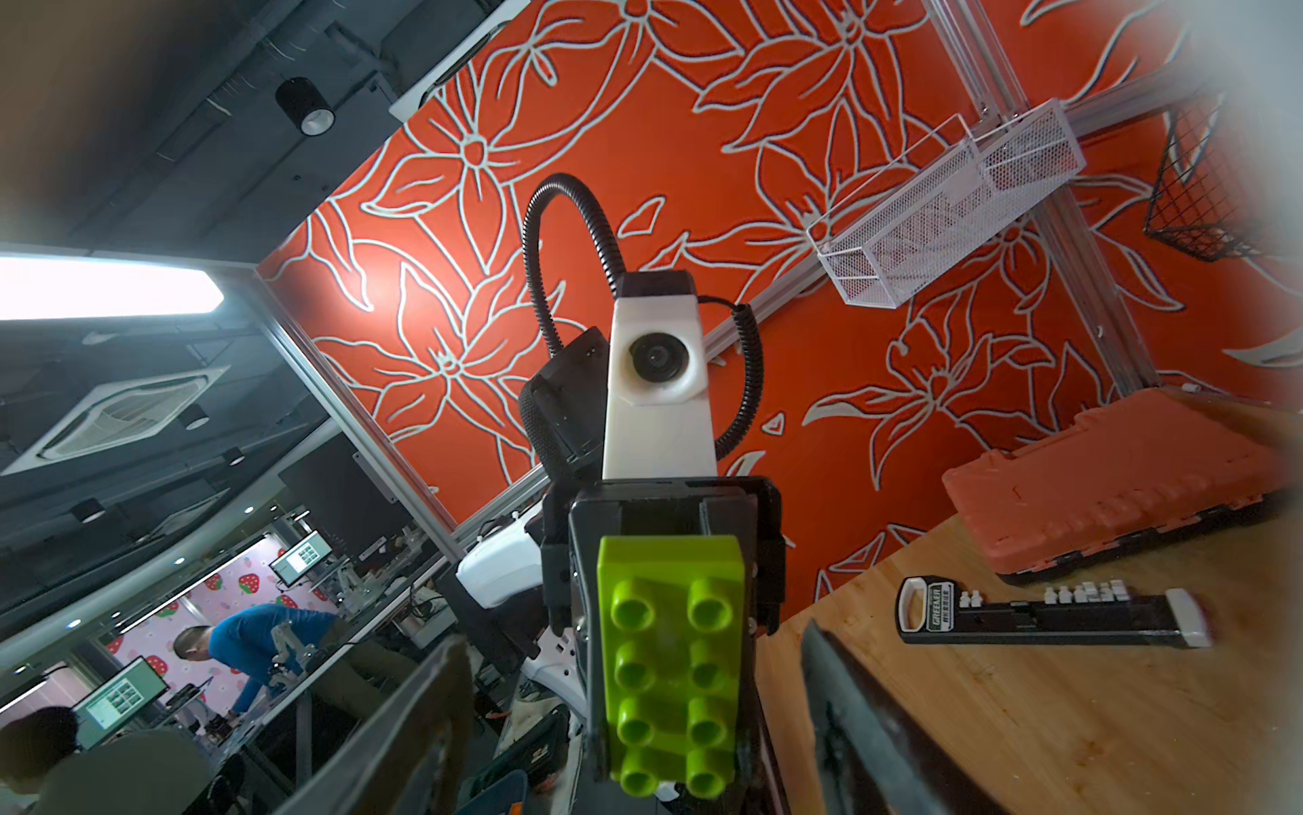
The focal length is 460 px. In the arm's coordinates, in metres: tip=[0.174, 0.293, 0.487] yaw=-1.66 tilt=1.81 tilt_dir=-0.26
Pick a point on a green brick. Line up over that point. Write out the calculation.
Green brick: at (672, 587)
Where the gripper would land: (640, 657)
Offset right in the image ~ 0.013 m
Offset up in the image ~ 0.002 m
Image right, in the arm's axes = (cos(yaw), sin(yaw)) = (cos(-1.66), sin(-1.66)) = (-0.089, -0.996)
Image up, in the arm's axes = (-sin(yaw), cos(yaw)) = (0.996, -0.089)
Move = offset right * image right + offset up * image up = 0.013 * (-0.089, -0.996) + 0.002 * (0.996, -0.089) = (0.001, -0.013) m
Target = tip + move = (0.174, 0.293) + (0.001, -0.013) = (0.175, 0.280) m
Distance to move = sqrt(0.001**2 + (-0.013)**2) = 0.013 m
Lined up already (within 0.02 m)? 0.013 < 0.02, so yes
